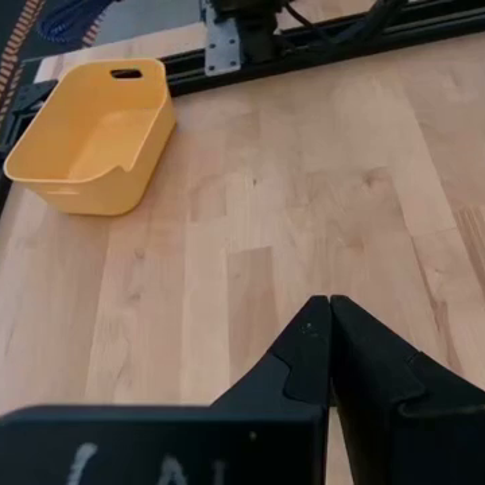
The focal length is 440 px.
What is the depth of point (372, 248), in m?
0.427
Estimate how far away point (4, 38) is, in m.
2.513
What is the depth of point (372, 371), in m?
0.068
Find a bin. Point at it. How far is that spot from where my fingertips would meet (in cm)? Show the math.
Where the fingertips would meet: at (328, 322), depth ≈ 11.0 cm
Bin: at (96, 135), depth ≈ 59.8 cm
Ahead = object depth - fingertip depth = 59.8 - 11.0 = 48.8 cm
Right of the fingertips ≈ -27.3 cm
Down from the fingertips ≈ -17.2 cm
Distance = √(ahead² + right² + down²) = √(48.8² + (-27.3)² + (-17.2)²) = 58.5 cm
